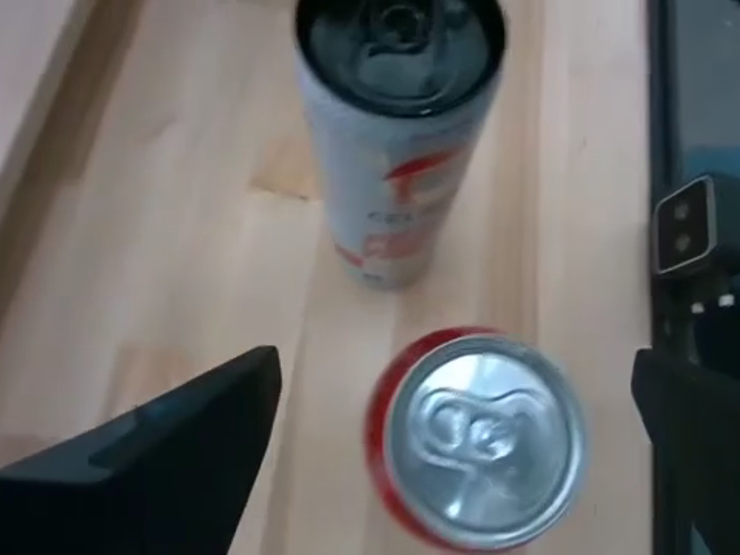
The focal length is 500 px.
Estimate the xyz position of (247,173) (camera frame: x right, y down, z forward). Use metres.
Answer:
(-0.067, -0.057, 0.283)

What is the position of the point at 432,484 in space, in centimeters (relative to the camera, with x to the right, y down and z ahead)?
(1.6, 5.4, 12.7)

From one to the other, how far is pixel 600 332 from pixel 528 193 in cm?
8.8

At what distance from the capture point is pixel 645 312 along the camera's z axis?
265 mm

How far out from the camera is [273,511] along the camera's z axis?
0.236m

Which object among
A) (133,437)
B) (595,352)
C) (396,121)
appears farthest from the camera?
(595,352)

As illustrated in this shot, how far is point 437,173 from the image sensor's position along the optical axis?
0.145 metres

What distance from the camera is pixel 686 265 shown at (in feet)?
0.772

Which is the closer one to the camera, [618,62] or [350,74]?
[350,74]

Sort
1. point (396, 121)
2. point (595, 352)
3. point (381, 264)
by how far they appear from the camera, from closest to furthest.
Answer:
point (396, 121), point (381, 264), point (595, 352)

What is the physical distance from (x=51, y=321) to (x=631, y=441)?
0.299 metres

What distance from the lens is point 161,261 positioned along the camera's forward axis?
269 millimetres

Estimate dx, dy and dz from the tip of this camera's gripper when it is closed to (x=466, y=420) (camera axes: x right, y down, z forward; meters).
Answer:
(0.007, 0.019, 0.025)

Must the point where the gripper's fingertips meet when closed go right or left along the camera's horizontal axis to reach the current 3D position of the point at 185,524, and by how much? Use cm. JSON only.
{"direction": "left", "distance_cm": 4.6}

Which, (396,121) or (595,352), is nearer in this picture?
(396,121)

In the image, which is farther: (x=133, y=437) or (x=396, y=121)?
(x=396, y=121)

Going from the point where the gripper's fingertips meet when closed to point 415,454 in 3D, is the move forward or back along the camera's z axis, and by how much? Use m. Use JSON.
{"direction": "forward", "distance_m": 0.022}

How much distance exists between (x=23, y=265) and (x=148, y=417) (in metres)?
0.241

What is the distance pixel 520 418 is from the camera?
13.4 cm

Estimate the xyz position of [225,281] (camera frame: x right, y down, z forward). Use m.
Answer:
(-0.074, 0.002, 0.266)

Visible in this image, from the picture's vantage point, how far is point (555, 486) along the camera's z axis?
0.128m

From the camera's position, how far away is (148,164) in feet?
0.931

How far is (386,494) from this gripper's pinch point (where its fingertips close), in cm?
4.7

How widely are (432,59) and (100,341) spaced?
0.217 metres

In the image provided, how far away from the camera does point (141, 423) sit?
7.2cm

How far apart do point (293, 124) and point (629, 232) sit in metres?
0.204

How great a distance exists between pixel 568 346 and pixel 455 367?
14.9cm
